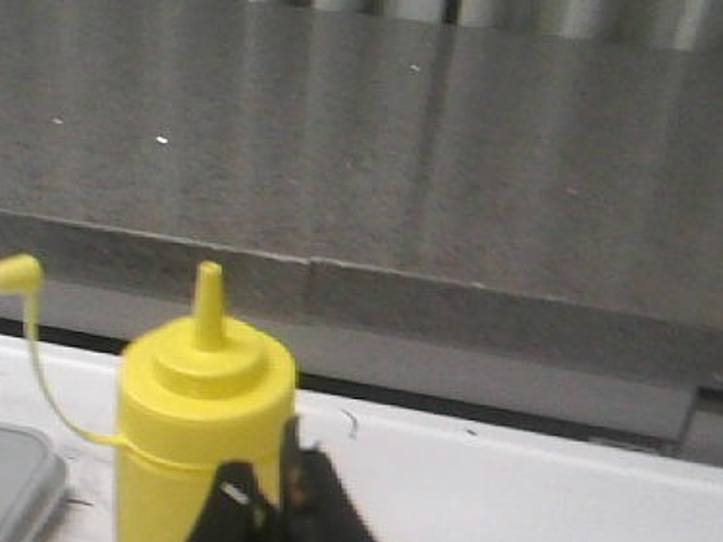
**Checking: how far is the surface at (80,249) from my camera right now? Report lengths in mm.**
Around 565 millimeters.

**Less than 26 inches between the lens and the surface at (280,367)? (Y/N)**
Y

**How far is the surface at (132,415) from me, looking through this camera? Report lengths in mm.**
301 millimeters, roughly.

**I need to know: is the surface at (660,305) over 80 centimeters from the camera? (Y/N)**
N

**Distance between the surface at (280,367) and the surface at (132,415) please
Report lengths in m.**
0.053 meters or so.

